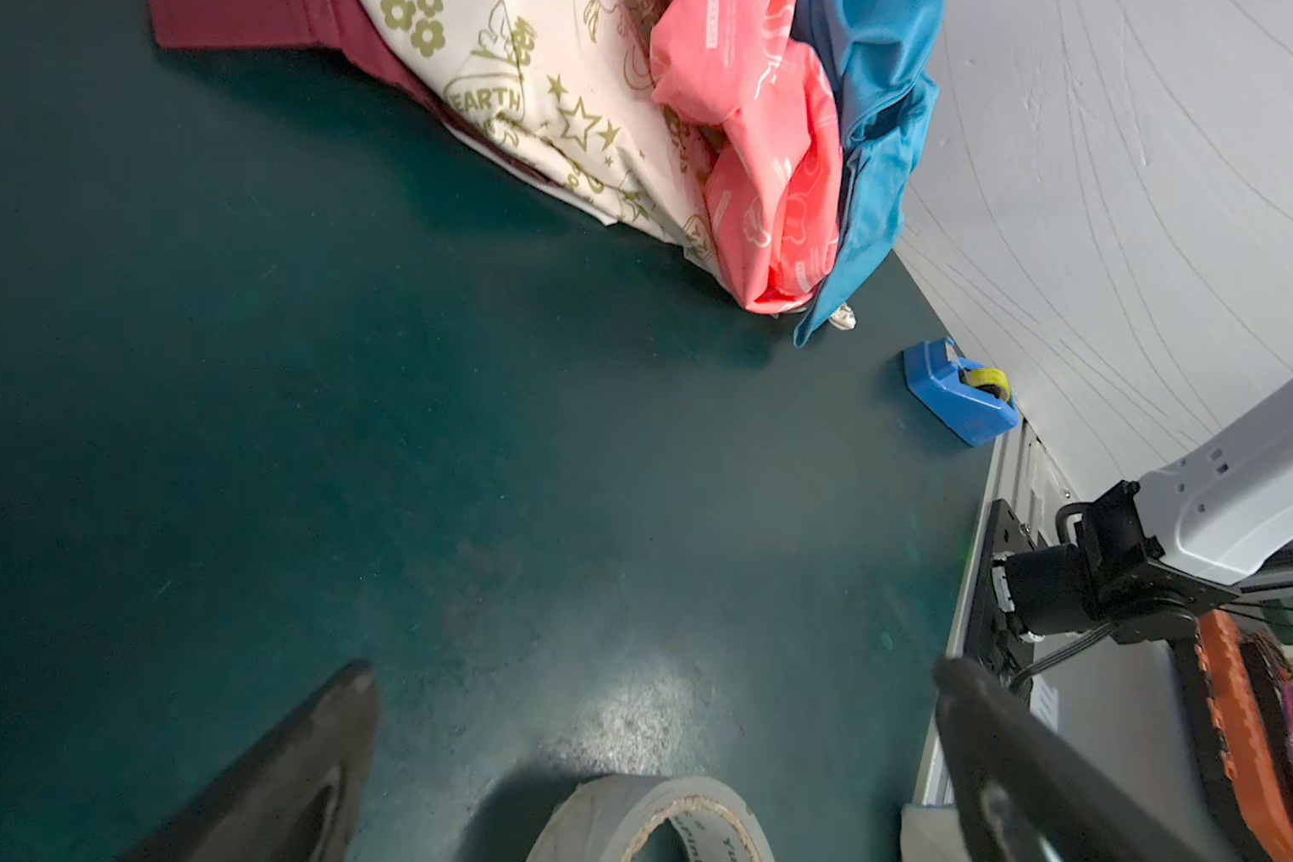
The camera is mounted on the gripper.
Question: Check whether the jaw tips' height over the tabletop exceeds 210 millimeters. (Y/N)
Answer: N.

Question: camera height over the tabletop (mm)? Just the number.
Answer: 235

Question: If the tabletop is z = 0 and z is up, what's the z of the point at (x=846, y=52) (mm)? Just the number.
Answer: 151

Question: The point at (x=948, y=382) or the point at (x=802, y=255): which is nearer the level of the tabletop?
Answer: point at (x=948, y=382)

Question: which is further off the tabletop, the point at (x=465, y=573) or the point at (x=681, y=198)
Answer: point at (x=681, y=198)

